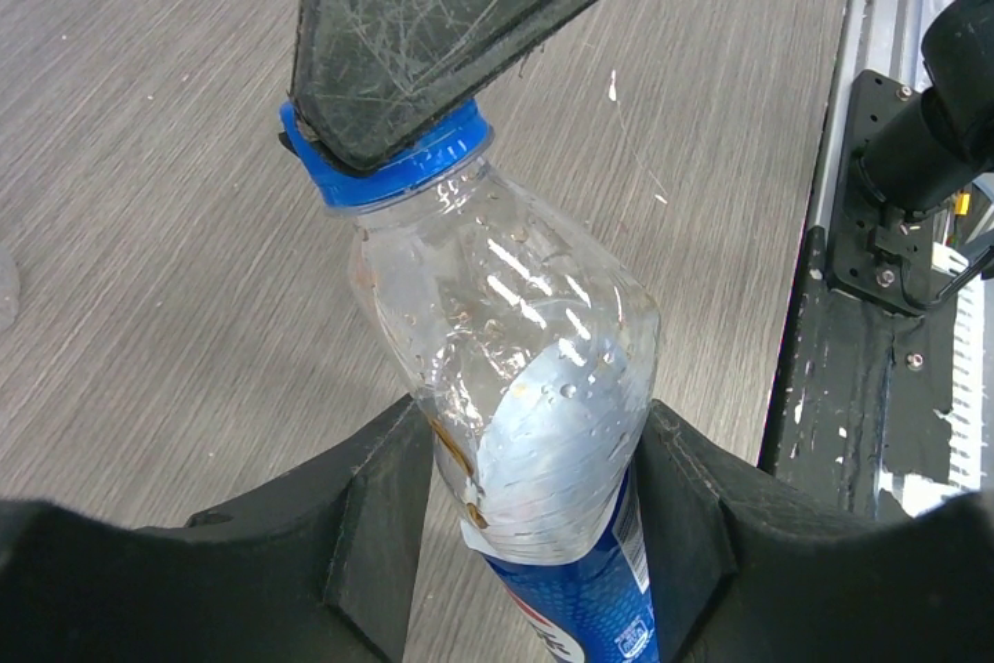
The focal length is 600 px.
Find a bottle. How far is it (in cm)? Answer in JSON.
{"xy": [514, 318], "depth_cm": 10.2}
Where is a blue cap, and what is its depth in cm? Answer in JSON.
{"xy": [453, 141], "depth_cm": 9.6}
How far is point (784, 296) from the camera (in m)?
0.367
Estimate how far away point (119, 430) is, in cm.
25.7
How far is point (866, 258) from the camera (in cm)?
38.2
